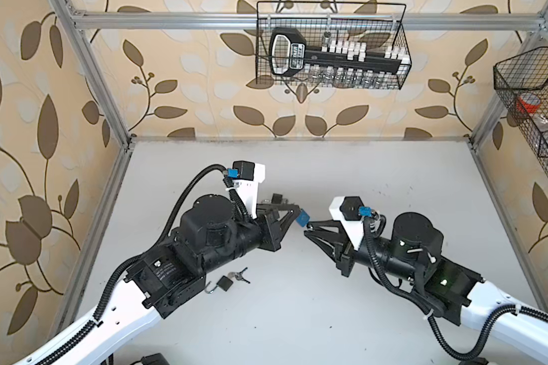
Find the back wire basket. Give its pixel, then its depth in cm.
(299, 45), 84.0 cm
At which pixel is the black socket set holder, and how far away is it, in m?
(290, 53), 0.858 m
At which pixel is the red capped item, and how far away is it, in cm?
(528, 102), 89.5 cm
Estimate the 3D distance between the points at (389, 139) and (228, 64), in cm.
59.8
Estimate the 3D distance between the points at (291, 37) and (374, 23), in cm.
24.2
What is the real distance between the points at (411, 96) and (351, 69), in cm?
34.9
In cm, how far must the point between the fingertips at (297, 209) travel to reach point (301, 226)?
3.2
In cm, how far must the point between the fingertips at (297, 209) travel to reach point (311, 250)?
8.4
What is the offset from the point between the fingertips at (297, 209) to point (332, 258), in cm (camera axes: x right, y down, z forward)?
6.2, 8.7, 0.1
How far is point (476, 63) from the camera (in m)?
1.04
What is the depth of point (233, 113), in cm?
119.2
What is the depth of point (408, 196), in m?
1.09
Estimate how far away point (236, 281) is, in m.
0.92
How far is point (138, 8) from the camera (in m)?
0.94
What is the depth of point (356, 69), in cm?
88.5
